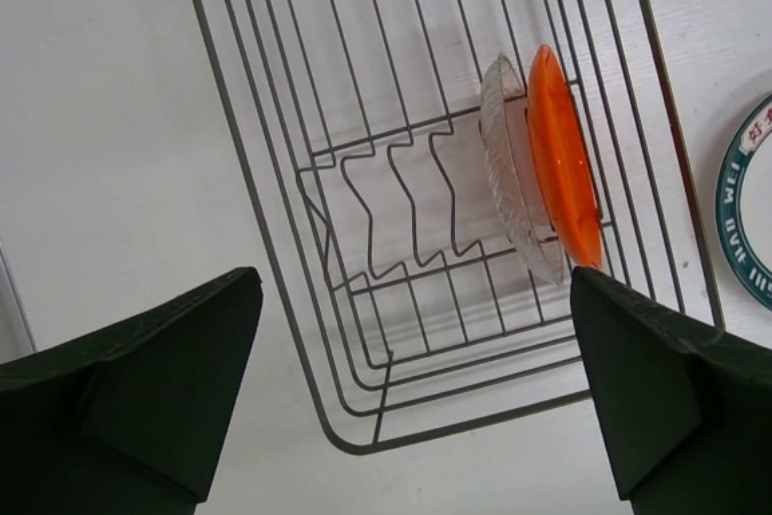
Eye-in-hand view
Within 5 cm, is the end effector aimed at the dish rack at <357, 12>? Nope.
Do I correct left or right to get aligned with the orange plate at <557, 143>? Right.
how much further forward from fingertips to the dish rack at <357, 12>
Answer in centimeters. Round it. ~30 cm.
